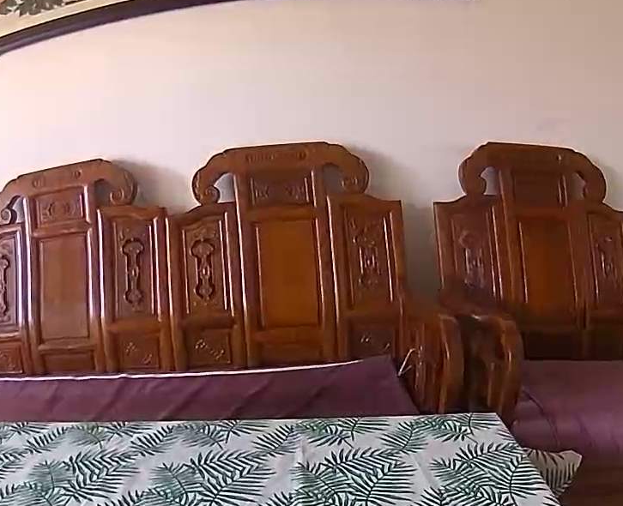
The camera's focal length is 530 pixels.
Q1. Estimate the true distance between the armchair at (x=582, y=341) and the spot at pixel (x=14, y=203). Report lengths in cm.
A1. Best guess: 185.5 centimetres.

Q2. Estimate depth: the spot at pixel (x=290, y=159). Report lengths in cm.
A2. Its depth is about 154.8 centimetres.

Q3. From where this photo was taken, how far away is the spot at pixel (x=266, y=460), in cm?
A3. Approximately 73.2 centimetres.

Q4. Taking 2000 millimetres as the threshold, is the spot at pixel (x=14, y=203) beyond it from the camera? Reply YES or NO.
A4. NO

